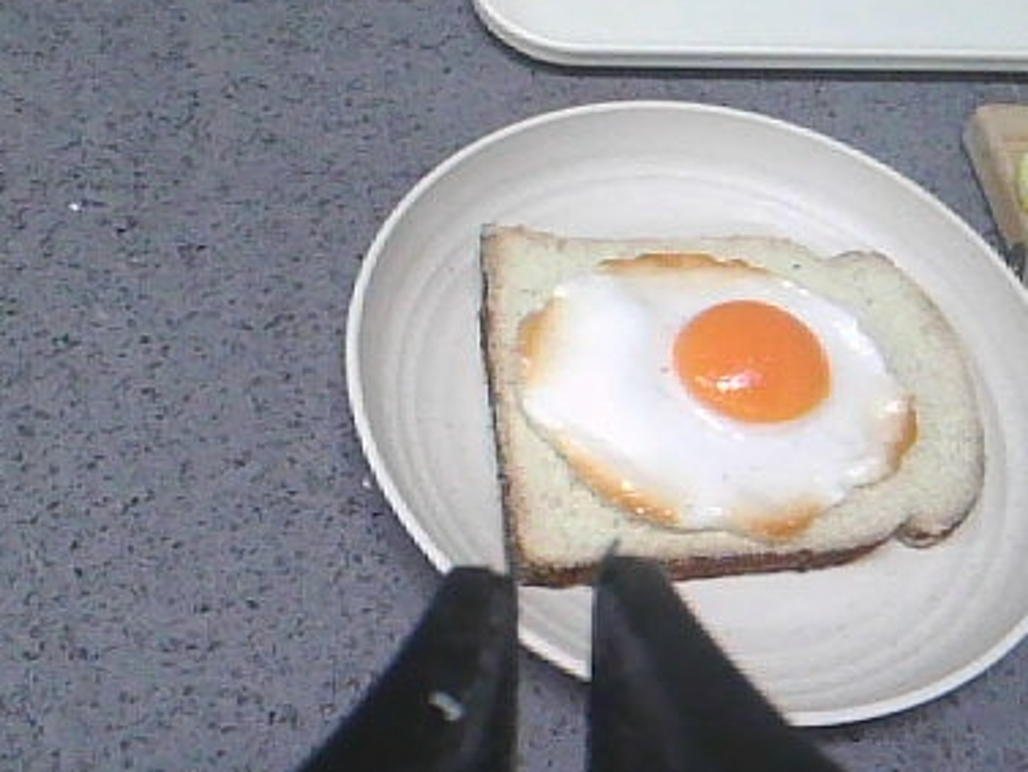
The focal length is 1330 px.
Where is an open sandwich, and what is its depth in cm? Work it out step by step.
Pixel: (726, 399)
Edges: (493, 408), (972, 381)
Size in the image = sqrt((972 - 493)^2 + (408 - 381)^2) = 480 px
Actual size: about 13.5 cm
Distance = focal length * actual size / size in the image = 1330 * 13.5 / 480 = 37.4 cm
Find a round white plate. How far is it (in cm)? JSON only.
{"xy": [426, 317], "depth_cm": 36.9}
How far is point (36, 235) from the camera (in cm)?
37.4
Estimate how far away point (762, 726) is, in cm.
8.6
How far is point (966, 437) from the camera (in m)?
0.362
